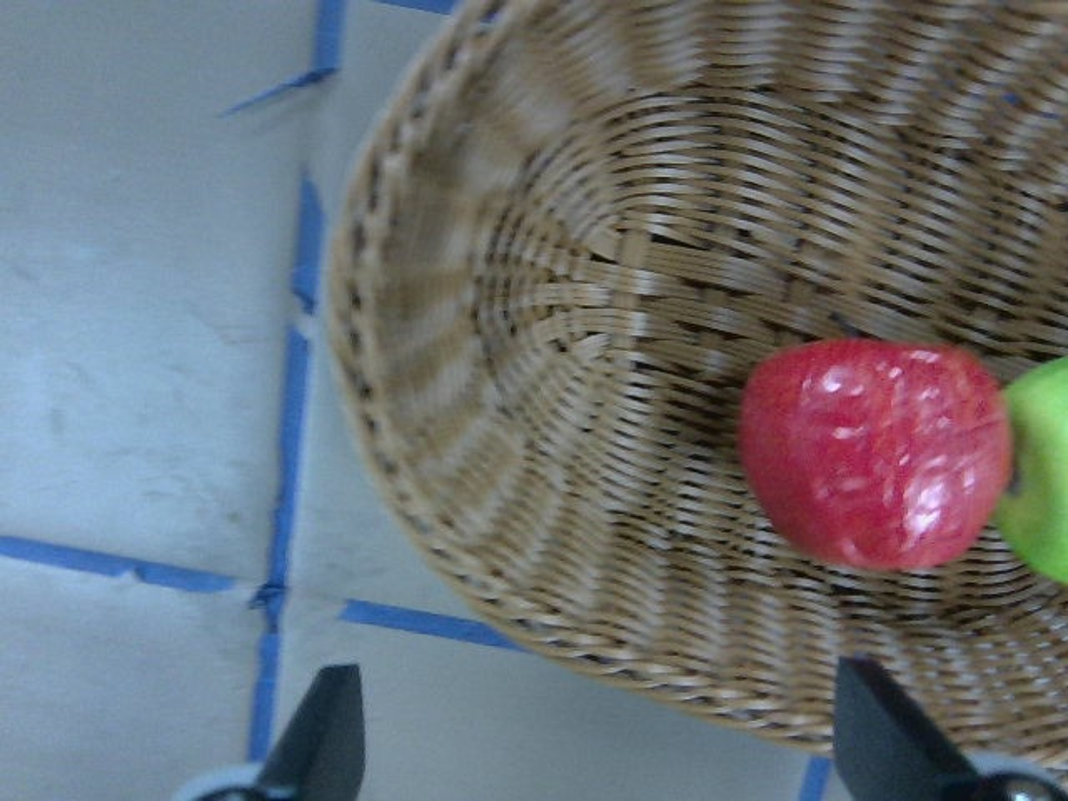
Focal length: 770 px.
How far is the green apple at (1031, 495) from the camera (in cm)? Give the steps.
True size ≈ 6.5 cm
Edge pixels: (1031, 371), (1031, 566)
Size in pixels = 566 - 371 = 195 px
Depth = focal length * true size / size in pixels = 770 * 6.5 / 195 = 25.7 cm
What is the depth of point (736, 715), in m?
0.26
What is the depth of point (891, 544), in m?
0.23
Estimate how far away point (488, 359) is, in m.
0.29
